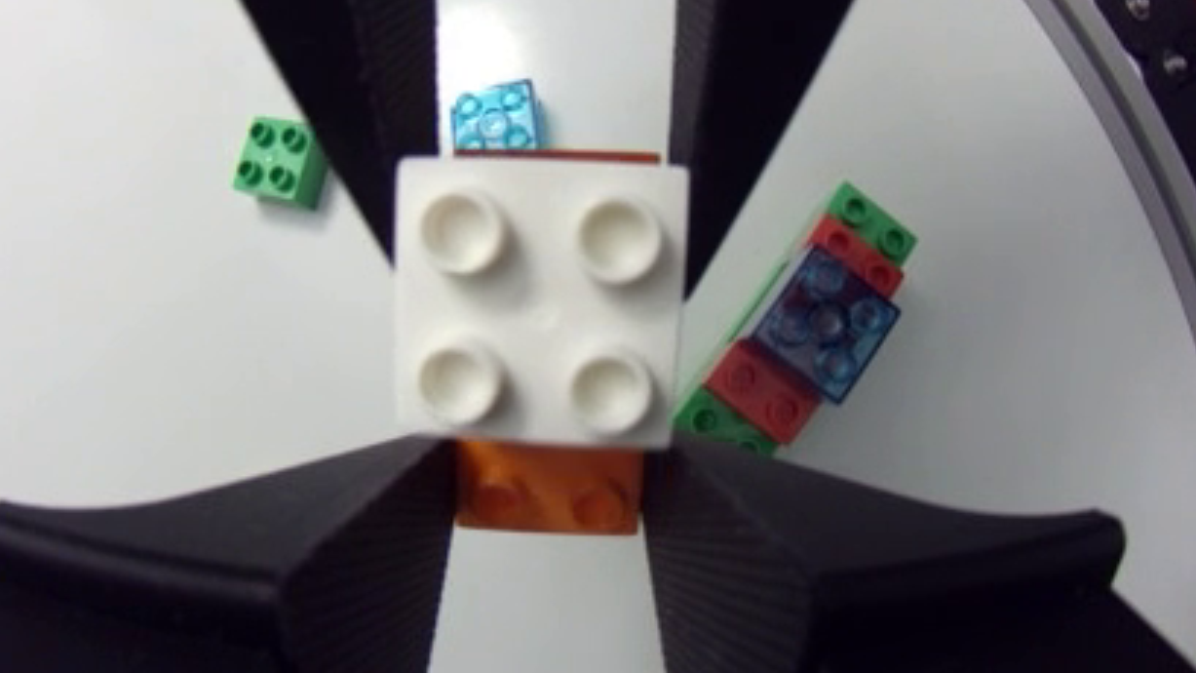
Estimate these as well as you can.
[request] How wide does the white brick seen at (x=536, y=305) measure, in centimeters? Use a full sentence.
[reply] Side to side, the width of the white brick seen at (x=536, y=305) is about 3.1 cm.
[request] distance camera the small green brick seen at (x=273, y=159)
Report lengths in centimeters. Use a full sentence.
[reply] The camera is separated from the small green brick seen at (x=273, y=159) by 24.5 cm.
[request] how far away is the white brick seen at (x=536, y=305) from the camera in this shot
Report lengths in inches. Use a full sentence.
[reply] The distance between the lens and the white brick seen at (x=536, y=305) is 2.8 in.
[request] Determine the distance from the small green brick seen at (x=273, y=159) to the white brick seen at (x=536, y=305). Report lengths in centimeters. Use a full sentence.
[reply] A straight line from the small green brick seen at (x=273, y=159) to the white brick seen at (x=536, y=305) would be 20.8 cm long.
